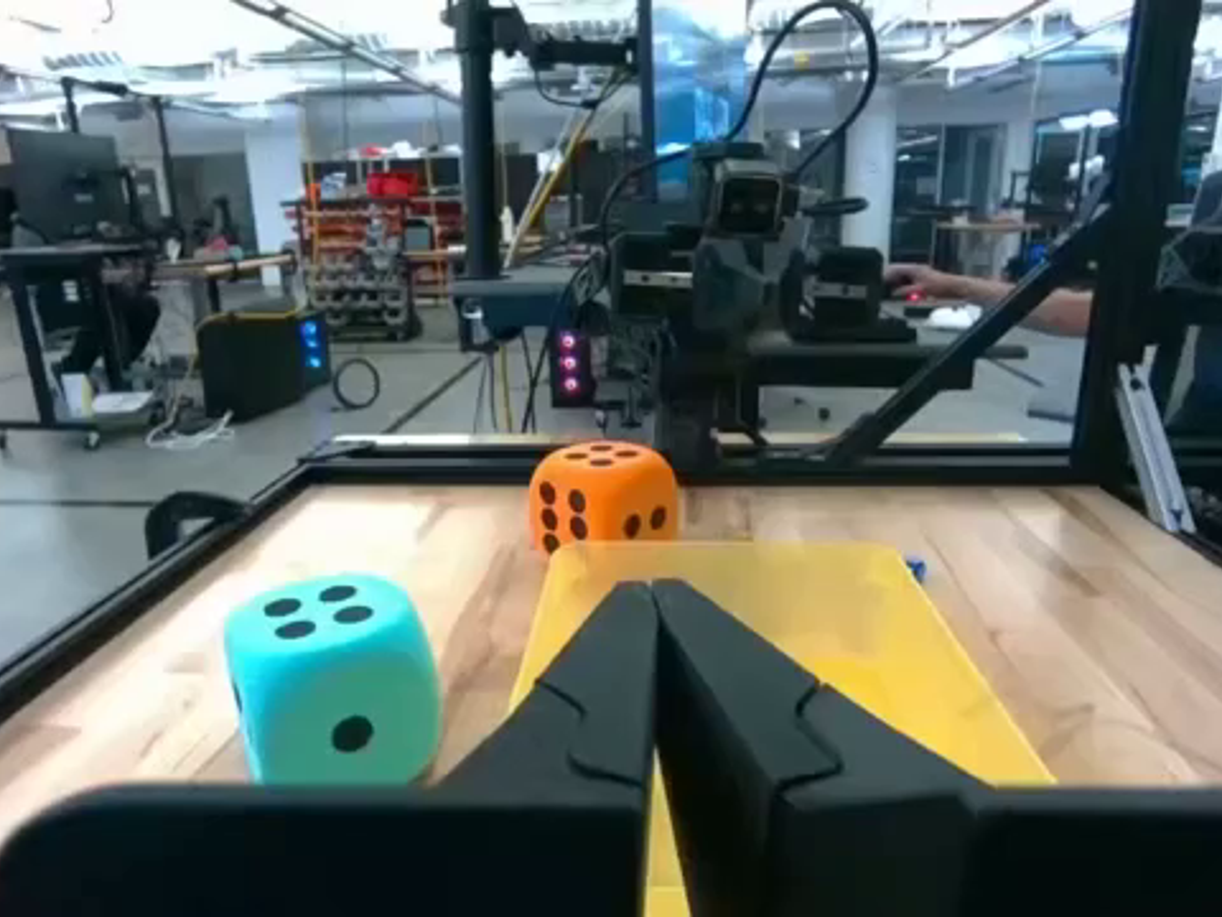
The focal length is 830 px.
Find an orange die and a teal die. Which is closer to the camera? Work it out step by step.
Orange die: at (602, 485), depth ≈ 55.2 cm
Teal die: at (334, 683), depth ≈ 34.2 cm
Compare the depths: 34.2 < 55.2
Closer: teal die
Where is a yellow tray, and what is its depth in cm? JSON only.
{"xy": [833, 602], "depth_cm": 47.4}
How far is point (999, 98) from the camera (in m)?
4.792
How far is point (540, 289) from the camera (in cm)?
128.3
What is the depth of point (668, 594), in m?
0.100
